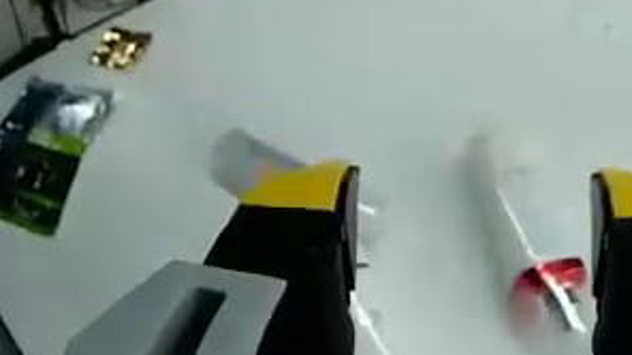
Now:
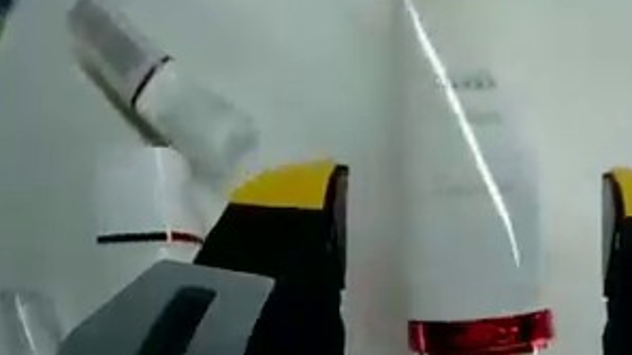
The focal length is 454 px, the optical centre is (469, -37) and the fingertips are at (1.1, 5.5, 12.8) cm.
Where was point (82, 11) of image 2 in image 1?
[234, 142]
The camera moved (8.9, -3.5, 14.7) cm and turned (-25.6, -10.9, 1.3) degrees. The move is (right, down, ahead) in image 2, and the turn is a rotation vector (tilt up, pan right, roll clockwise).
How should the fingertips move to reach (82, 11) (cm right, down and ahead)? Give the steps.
Same point in image 1: (234, 142)
Lens distortion: too large to triangulate
Depth by eye ≈ 15.9 cm
Right of the camera ≈ -18.8 cm
Down from the camera ≈ 2.3 cm
Offset = (right, down, depth) − fingertips = (-18.8, 2.3, 15.9) − (1.1, 5.5, 12.8) = (-19.9, -3.2, 3.1) cm
Is that point where the fingertips would close? no
